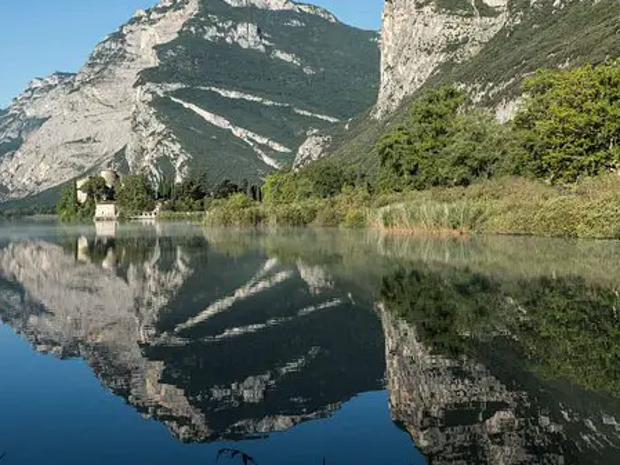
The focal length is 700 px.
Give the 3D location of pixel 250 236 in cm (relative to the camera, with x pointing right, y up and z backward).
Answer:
(-447, -30, -5347)

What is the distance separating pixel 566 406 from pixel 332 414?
9.42 feet

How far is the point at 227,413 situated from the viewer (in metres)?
9.01

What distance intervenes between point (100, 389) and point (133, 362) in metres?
1.58

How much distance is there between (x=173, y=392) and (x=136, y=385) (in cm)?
81

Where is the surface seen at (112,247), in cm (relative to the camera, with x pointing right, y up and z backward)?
(-1249, -94, -4514)

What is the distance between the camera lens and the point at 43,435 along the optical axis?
27.6 feet

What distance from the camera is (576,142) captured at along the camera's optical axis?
161ft

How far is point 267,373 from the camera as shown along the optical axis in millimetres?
11085

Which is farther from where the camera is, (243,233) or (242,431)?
(243,233)

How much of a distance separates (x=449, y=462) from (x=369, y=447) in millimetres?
992

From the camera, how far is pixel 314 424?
8.49 meters

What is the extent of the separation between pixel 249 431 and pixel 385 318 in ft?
24.1

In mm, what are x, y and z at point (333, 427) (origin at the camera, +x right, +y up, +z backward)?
(286, -2296, -8327)

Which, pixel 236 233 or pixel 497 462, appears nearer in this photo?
pixel 497 462

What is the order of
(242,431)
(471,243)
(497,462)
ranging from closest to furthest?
(497,462) < (242,431) < (471,243)

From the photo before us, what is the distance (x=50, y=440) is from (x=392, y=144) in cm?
6358

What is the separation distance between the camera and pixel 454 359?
10859 millimetres

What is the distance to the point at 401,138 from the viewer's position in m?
67.7

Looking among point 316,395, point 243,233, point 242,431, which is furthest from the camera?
point 243,233

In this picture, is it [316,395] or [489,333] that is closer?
[316,395]

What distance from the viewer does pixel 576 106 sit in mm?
49864

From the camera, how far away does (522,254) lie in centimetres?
2769
